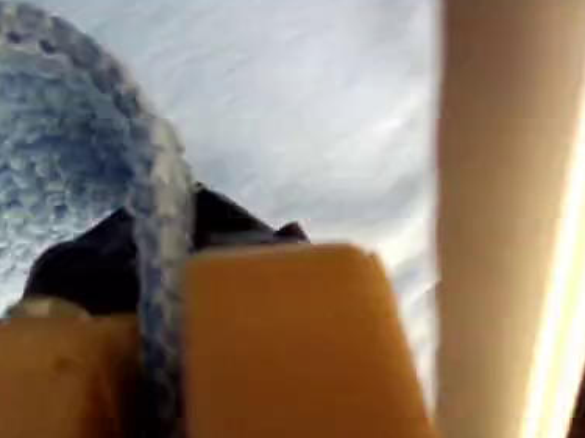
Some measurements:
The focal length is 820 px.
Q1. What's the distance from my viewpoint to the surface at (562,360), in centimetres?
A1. I'd say 52.2 centimetres.

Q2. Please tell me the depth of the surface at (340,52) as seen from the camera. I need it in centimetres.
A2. Roughly 20.8 centimetres.

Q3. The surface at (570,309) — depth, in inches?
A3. 19.0 inches from the camera.

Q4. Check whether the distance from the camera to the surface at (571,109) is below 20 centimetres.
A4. Nope

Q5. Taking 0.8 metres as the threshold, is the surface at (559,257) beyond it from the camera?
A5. Nope

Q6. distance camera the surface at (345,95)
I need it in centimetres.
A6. Around 21.7 centimetres.

